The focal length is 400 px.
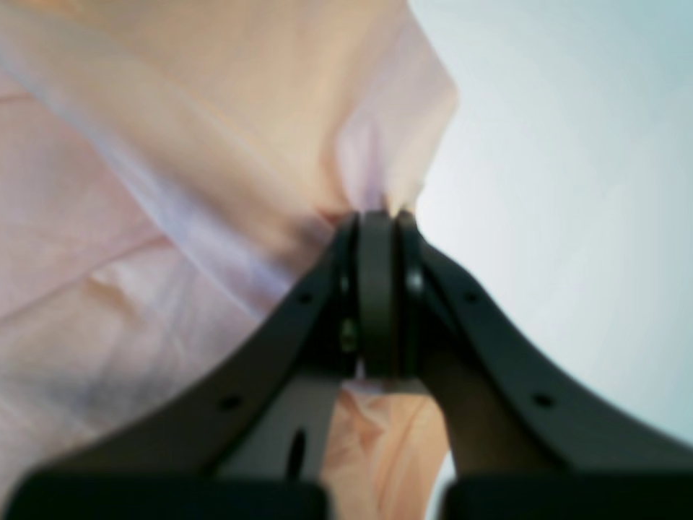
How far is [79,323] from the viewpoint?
18.4 cm

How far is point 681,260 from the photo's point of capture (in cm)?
21.9

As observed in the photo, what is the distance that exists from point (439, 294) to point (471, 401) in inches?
0.99

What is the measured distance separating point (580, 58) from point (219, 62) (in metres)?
0.178

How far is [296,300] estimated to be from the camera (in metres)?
0.087

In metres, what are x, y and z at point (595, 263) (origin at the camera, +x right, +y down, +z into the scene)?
(0.142, 0.002, 0.212)

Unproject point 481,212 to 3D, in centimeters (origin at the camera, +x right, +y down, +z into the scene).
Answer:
(7.1, -2.5, 20.2)

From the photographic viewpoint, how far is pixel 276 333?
2.99 inches

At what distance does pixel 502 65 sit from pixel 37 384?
262 mm

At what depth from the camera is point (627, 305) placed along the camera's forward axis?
0.716ft

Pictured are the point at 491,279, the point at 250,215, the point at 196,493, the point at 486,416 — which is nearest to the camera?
the point at 196,493

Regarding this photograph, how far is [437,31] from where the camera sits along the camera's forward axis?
0.615 ft

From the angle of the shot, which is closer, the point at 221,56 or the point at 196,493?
the point at 196,493

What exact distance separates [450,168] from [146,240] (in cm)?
14.4

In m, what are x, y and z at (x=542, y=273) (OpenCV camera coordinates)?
(0.109, 0.007, 0.210)

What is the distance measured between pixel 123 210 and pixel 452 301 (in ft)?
0.512

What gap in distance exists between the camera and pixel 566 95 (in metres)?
0.197

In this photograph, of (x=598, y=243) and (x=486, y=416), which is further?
(x=598, y=243)

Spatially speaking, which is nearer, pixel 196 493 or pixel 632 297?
pixel 196 493

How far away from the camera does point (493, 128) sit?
196mm

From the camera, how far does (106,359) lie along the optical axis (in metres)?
0.189

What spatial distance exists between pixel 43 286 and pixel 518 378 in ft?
0.643

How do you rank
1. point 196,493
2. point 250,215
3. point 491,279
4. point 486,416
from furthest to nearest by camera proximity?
point 491,279 > point 250,215 > point 486,416 > point 196,493
